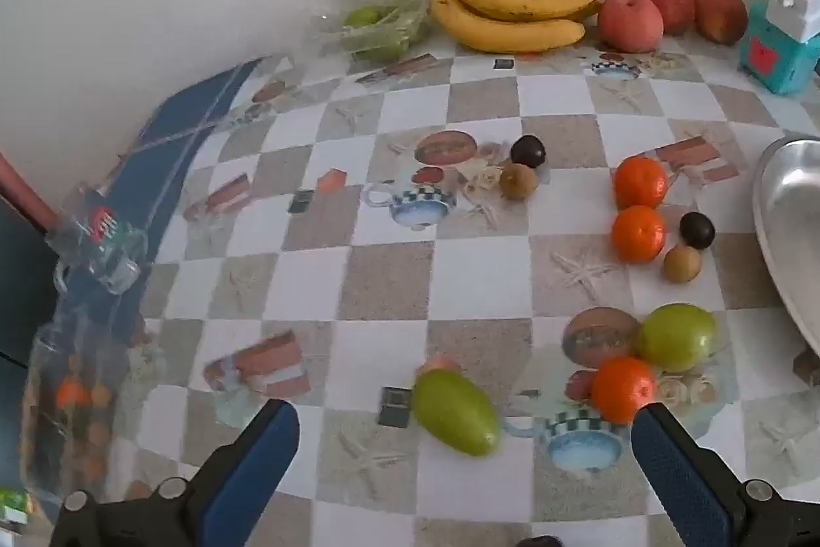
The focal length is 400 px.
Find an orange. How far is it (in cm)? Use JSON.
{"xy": [638, 233], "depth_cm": 23.2}
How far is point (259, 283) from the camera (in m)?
0.301
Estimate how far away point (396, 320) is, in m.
0.265
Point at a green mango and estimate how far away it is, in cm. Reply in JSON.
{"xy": [453, 410], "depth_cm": 20.1}
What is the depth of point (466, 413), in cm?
20.0
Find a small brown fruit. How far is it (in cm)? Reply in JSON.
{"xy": [518, 180], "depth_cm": 27.4}
